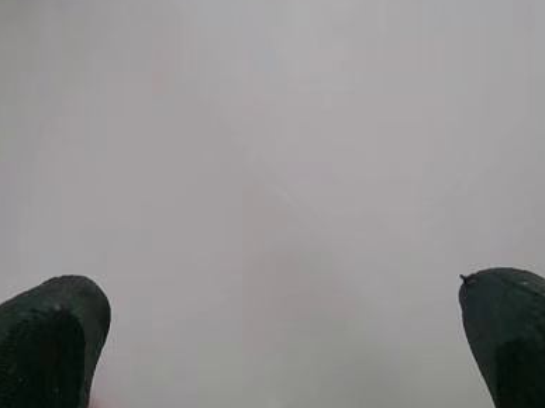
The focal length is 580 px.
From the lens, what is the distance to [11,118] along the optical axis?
2.656ft

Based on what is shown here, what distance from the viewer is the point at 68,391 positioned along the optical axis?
78mm

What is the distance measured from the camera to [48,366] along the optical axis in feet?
0.227

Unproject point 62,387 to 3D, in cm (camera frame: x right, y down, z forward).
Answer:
(-2.8, 2.5, 7.5)

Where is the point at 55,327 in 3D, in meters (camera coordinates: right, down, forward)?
(-0.027, 0.015, 0.070)

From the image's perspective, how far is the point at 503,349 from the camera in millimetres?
85

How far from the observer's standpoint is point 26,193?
2.712ft

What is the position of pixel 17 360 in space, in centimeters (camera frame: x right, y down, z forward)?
(-3.0, 1.9, 6.6)

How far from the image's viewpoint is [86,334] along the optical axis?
0.079 m

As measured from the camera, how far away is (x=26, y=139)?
80.7cm

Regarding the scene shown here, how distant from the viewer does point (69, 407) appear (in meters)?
0.080

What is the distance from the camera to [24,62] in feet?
2.554
